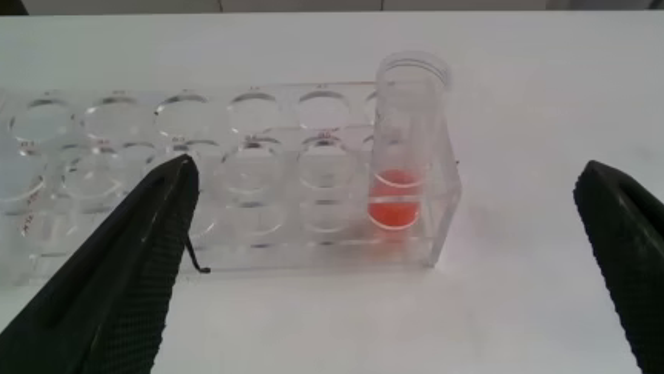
The estimated depth of the spot at pixel (511, 254) from the camera is 0.286 m.
Between the spot at pixel (260, 296) and the spot at pixel (365, 50), the distance is 0.218 m.
The actual distance between the spot at pixel (524, 128) and the spot at pixel (511, 254) is close to 0.105 m.
Of the spot at pixel (574, 337) and the spot at pixel (494, 74), the one with the larger depth is the spot at pixel (494, 74).
Seen from the camera, the spot at pixel (365, 50) lies at a depth of 0.393 m.
